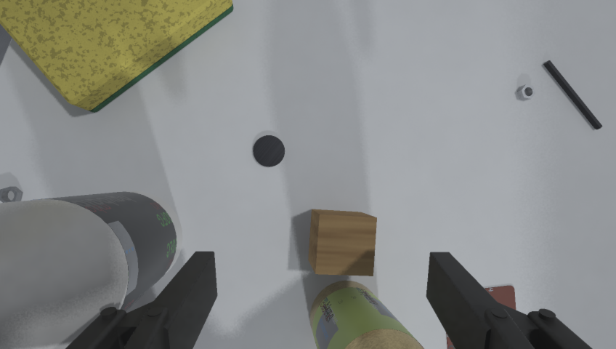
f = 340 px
point (x=146, y=130) depth (mm): 217
the bottle at (x=78, y=262) depth from viewpoint (mm): 110
the sponge at (x=104, y=40) depth value (mm): 190
d(the bottle at (x=78, y=262), point (x=386, y=3)) (mm): 233
point (x=323, y=219) distance from the cube at (x=342, y=243) (mm): 18
